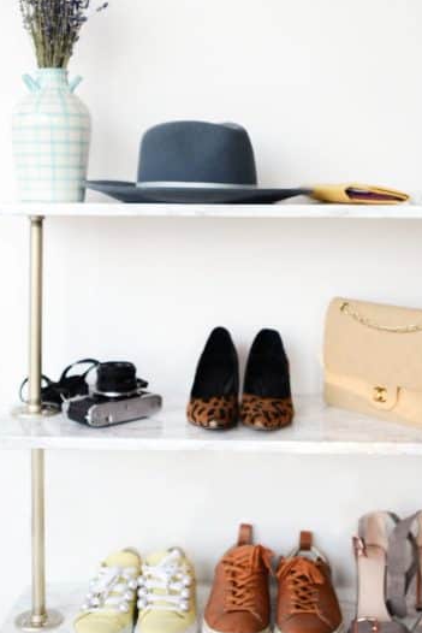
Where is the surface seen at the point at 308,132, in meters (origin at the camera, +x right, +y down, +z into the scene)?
(0.22, -0.41, 1.81)

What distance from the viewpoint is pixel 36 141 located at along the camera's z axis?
1572mm

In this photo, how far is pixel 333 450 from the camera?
153 centimetres

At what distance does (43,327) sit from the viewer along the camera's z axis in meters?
1.94

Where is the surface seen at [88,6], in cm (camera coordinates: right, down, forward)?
(-27, -69, 179)

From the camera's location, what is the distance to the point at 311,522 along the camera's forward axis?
193 cm

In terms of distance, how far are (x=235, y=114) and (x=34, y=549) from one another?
101 centimetres

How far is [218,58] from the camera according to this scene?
1811 millimetres

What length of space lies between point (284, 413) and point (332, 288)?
368mm

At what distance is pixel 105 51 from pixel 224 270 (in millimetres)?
564

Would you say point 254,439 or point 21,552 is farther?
point 21,552

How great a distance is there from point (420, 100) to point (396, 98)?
0.05 meters

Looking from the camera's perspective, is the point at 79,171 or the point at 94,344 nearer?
the point at 79,171

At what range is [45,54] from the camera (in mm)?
1622

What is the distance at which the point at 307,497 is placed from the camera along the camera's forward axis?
1.92 metres

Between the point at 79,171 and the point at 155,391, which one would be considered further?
the point at 155,391

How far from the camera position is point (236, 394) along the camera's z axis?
5.49 feet

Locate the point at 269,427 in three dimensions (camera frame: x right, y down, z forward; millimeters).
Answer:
(114, 210, 1607)

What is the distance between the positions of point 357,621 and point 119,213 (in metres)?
0.92

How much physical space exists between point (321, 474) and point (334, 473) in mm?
30

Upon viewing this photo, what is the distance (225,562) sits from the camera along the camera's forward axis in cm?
176
